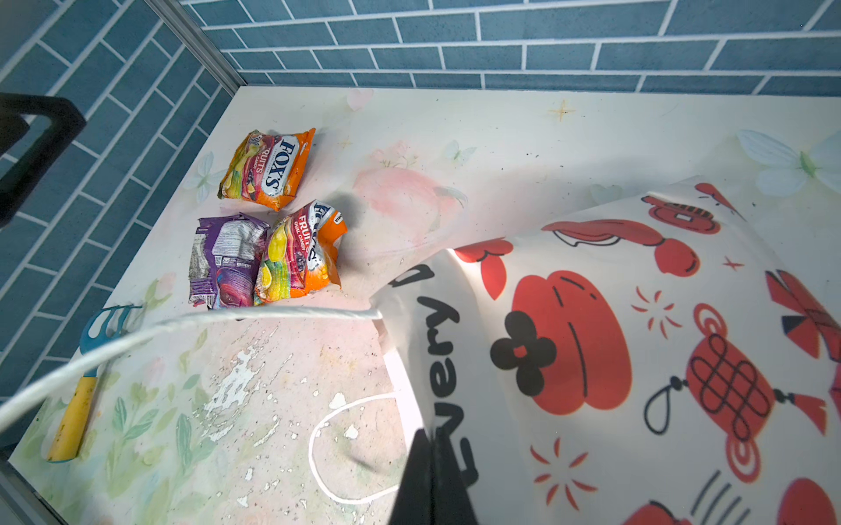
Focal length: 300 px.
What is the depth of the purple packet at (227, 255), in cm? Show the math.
True size ≈ 12.1 cm
Opposite edges: (218, 307), (234, 215)
Apparent size = √((234 - 218)² + (307 - 215)²) = 93 px
Depth = focal length · true size / apparent size = 300 · 12.1 / 93 = 39.0 cm
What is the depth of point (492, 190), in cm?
38.9
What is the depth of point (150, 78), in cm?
54.6
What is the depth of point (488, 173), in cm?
40.0
